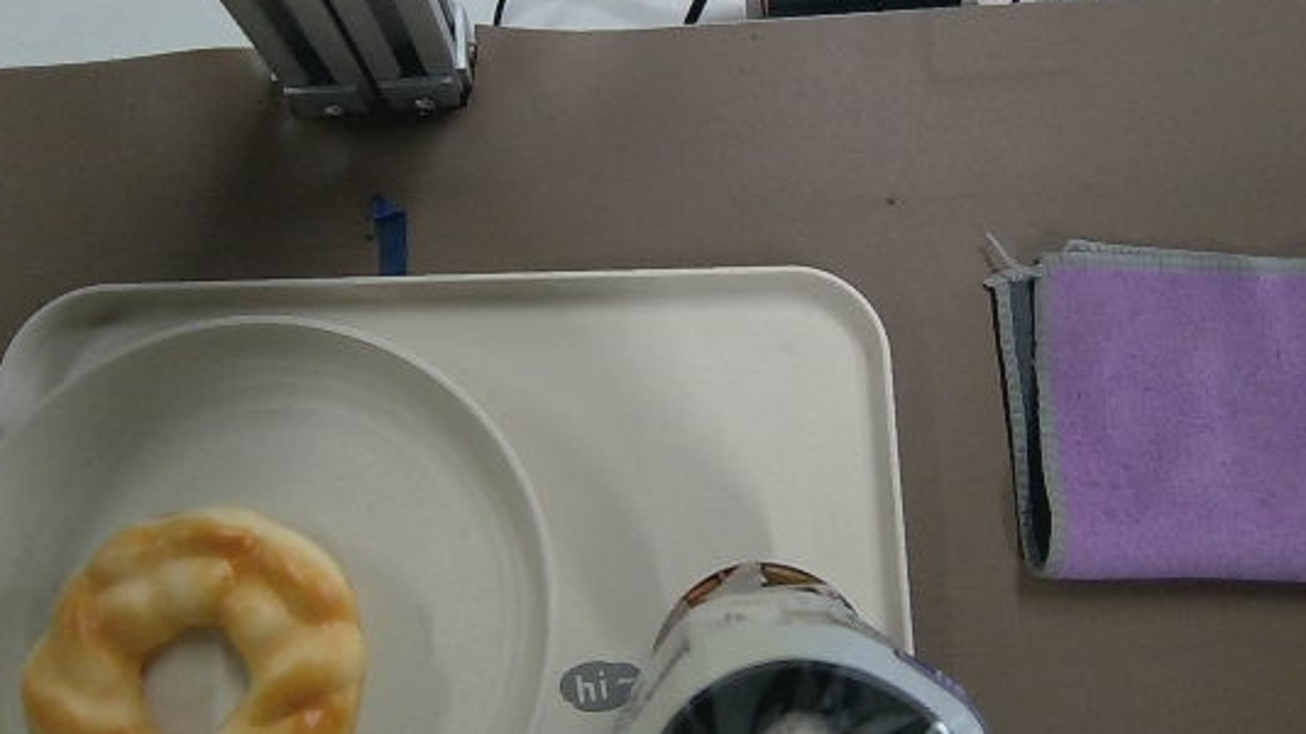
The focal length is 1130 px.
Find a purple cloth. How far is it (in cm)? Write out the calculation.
Position in the image: (1216, 436)
Opposite edges: (1215, 575), (1224, 257)
Size in the image = sqrt((1224 - 1215)^2 + (575 - 257)^2) = 318 px
True size ≈ 11.5 cm
Distance from the camera = focal length * true size / size in the image = 1130 * 11.5 / 318 = 40.9 cm
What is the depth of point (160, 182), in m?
0.416
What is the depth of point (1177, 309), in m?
0.410
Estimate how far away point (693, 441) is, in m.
0.400
